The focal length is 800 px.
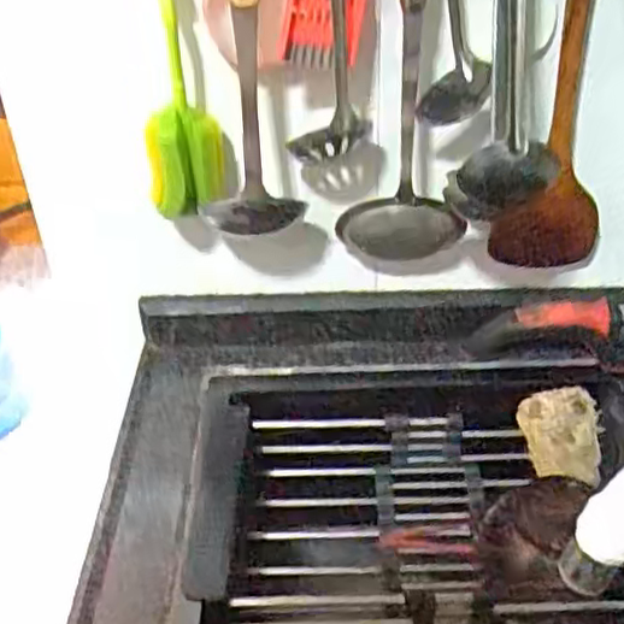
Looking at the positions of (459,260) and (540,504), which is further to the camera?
(459,260)

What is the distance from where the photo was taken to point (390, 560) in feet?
2.24

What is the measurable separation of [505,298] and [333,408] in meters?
0.19

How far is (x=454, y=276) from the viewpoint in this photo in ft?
2.47

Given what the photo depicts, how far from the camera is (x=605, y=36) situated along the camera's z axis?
23.81 inches

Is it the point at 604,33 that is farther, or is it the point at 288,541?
the point at 288,541

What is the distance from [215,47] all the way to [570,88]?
278mm

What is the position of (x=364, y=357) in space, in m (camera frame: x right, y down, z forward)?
(0.051, 0.044, 0.776)

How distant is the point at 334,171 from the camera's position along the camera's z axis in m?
0.69

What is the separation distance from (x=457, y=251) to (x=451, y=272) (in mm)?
29

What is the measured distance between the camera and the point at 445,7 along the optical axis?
1.910 feet

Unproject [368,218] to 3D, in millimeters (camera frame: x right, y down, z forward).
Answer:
(47, -78, 668)

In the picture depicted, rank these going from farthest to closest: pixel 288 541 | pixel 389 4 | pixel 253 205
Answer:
1. pixel 288 541
2. pixel 253 205
3. pixel 389 4

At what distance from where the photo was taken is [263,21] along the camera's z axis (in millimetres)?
600

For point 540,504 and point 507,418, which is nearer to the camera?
point 540,504

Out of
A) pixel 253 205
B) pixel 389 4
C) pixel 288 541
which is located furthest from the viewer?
pixel 288 541

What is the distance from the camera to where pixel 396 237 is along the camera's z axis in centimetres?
69.7

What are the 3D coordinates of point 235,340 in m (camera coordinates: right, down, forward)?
(-0.073, 0.028, 0.782)

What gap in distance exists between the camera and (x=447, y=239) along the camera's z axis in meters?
0.70

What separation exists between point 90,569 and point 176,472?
0.10 metres

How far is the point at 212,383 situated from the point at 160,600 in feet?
0.76

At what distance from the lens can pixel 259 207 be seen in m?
0.64

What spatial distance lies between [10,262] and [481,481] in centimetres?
211.8
